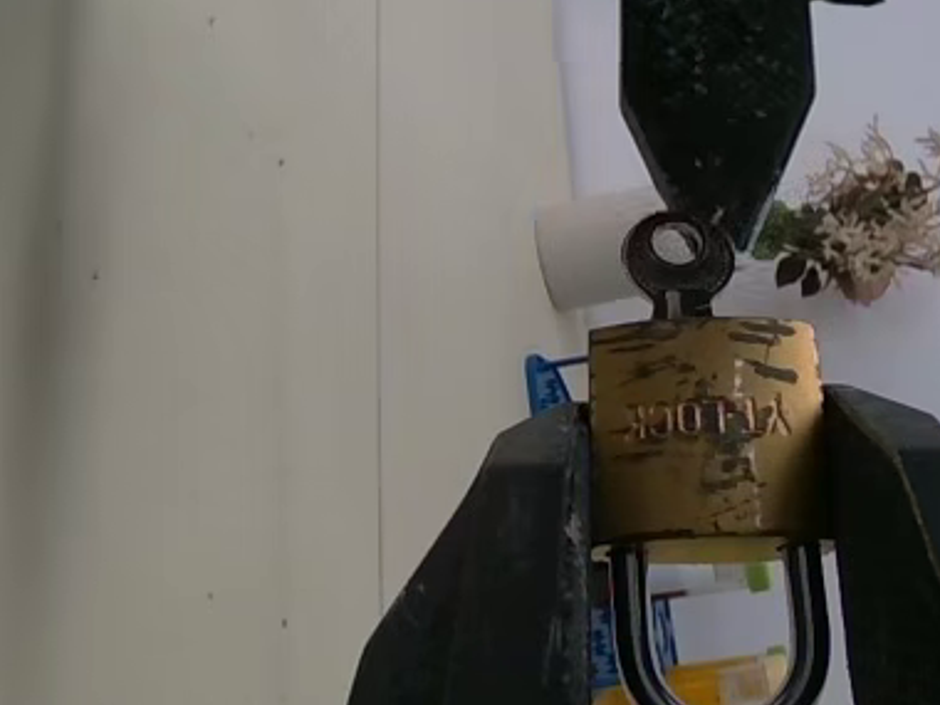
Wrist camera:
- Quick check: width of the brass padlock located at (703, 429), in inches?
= 0.9
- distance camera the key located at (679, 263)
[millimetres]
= 111
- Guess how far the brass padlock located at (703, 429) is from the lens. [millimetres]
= 95
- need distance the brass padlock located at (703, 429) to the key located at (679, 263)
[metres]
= 0.024
